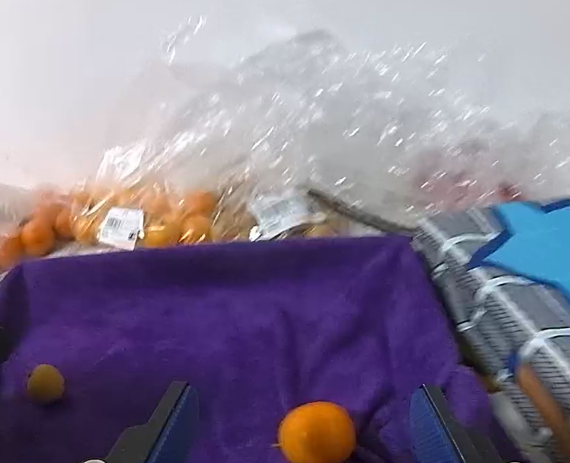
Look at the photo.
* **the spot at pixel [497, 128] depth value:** 36.4 cm
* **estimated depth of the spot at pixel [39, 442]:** 18.5 cm
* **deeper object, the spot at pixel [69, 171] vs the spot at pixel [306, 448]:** the spot at pixel [69, 171]
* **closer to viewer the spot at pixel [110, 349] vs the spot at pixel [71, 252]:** the spot at pixel [110, 349]
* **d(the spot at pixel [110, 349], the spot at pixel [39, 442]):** 8.3 cm
